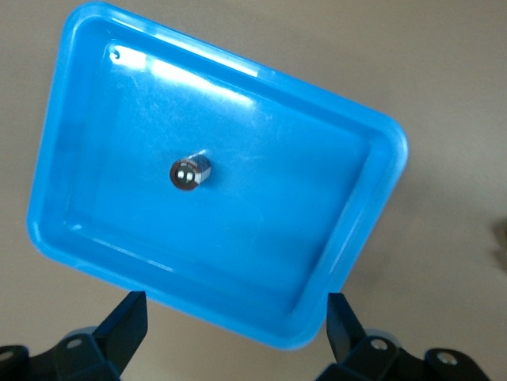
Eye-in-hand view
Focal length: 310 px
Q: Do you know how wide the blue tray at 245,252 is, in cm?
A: About 33.3 cm.
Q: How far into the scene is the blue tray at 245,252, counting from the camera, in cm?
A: About 34.3 cm.
